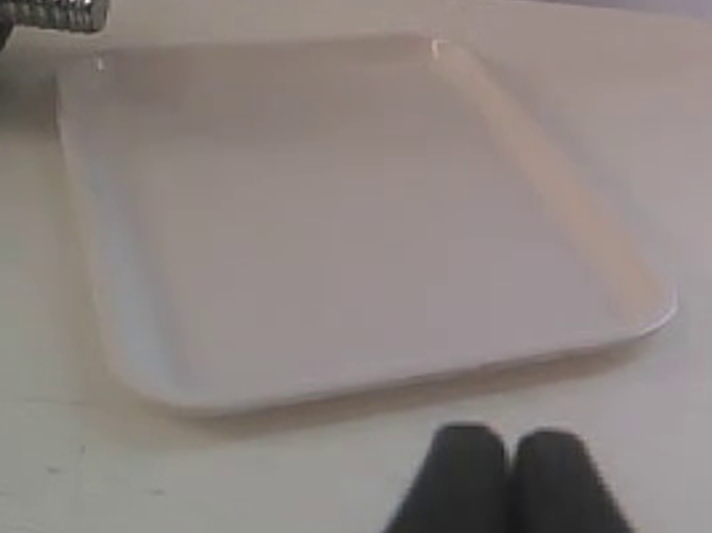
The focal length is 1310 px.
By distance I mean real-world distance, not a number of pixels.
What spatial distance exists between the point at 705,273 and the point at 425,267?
11.1 centimetres

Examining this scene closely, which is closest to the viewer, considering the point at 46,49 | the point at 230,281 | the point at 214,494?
the point at 214,494

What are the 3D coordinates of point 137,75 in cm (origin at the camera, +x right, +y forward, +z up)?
(-10.5, 64.7, 9.3)

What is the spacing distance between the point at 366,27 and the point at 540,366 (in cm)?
30.9

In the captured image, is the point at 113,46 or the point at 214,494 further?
the point at 113,46

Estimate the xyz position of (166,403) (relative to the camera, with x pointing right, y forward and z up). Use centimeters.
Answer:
(-5.9, 43.5, -4.3)

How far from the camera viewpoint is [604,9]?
746mm

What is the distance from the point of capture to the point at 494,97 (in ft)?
2.07

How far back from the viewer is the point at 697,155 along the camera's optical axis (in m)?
0.59

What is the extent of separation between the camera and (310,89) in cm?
64.1

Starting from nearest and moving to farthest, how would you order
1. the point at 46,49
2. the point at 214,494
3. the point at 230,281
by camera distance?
the point at 214,494
the point at 230,281
the point at 46,49

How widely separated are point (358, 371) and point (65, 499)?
0.339 feet

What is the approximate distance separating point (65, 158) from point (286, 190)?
0.09m

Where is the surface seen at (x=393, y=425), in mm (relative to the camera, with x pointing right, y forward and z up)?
(12, 434, -51)

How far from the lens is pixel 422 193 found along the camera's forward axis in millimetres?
559

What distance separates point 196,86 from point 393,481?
288 millimetres

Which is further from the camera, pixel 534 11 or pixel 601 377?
pixel 534 11

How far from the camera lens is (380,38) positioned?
0.68 m

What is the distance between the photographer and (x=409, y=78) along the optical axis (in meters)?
0.66

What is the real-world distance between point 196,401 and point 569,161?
0.22 m

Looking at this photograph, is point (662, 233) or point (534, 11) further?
point (534, 11)

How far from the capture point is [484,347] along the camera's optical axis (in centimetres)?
46.9

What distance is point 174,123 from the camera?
0.61 metres
